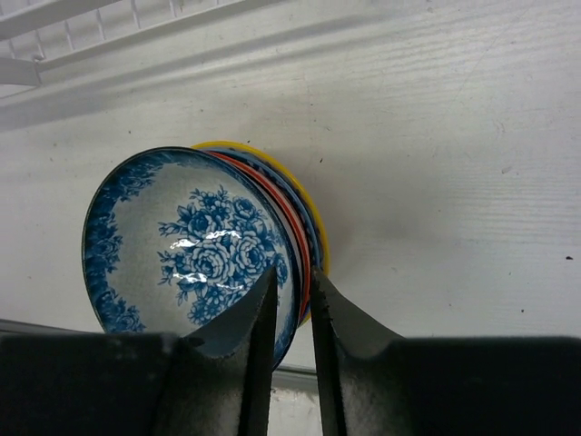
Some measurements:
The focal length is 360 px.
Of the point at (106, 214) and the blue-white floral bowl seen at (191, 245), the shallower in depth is the point at (106, 214).
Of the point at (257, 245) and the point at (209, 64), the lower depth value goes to the point at (257, 245).
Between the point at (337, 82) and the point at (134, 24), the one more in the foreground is the point at (337, 82).
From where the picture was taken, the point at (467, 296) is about 22.1 cm away.
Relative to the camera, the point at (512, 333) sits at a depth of 21.8 cm.
